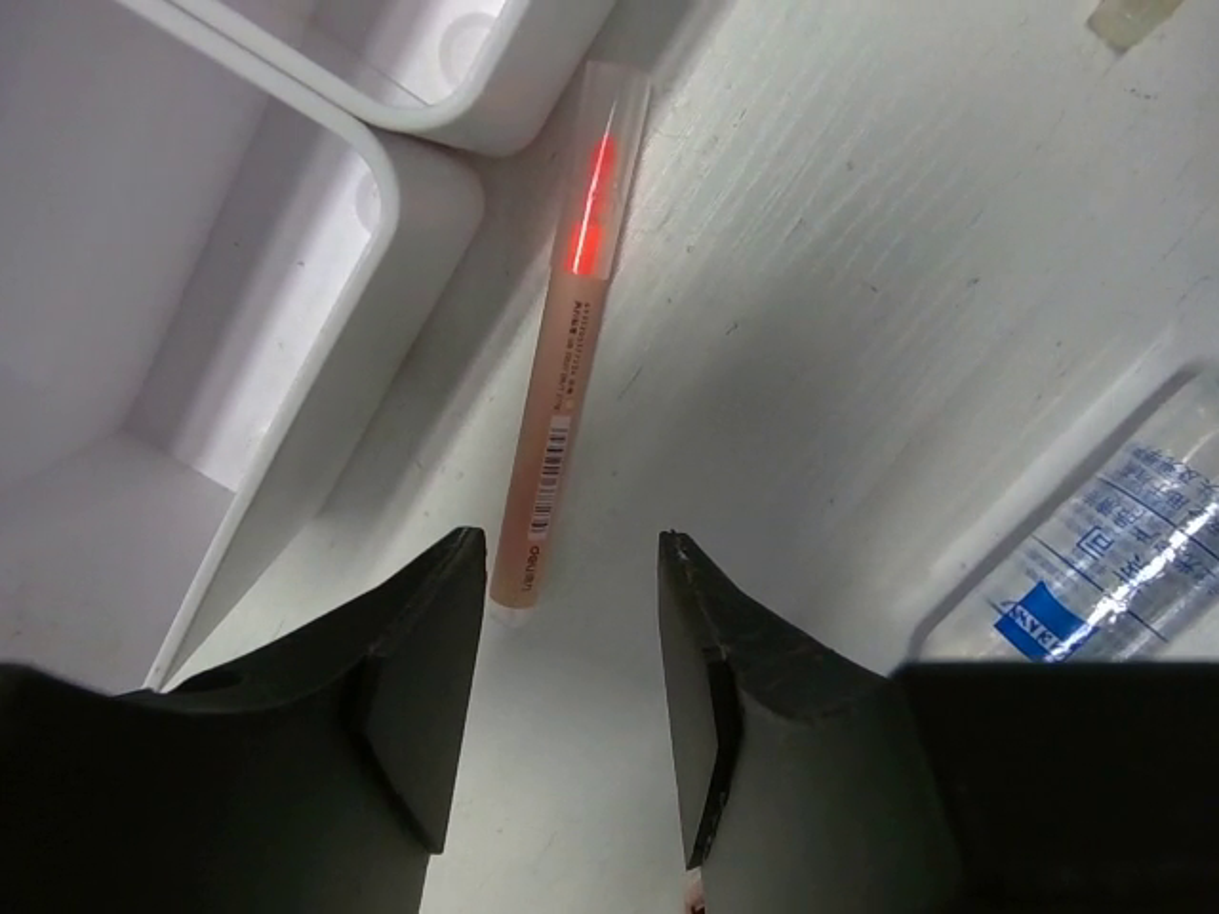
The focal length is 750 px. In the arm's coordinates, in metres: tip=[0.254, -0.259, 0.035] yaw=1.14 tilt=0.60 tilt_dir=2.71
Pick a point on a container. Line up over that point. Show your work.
Container: at (225, 261)
Spot straight below the gripper: (573, 507)
Gap right in the image ≈ -0.071 m
Gap up in the image ≈ 0.056 m
Image right, in the arm's axes = (cos(yaw), sin(yaw)) = (cos(1.14), sin(1.14)) = (0.418, 0.909)
Image up, in the arm's axes = (-sin(yaw), cos(yaw)) = (-0.909, 0.418)
Move = gap right × image right + gap up × image up = -0.071 × (0.418, 0.909) + 0.056 × (-0.909, 0.418) = (-0.081, -0.041) m
New position = tip + move = (0.254, -0.259) + (-0.081, -0.041) = (0.173, -0.300) m
Length of the move = √((-0.081)² + (-0.041)²) = 0.091 m
Lined up already (within 0.02 m)? 0.091 ≥ 0.02, so no
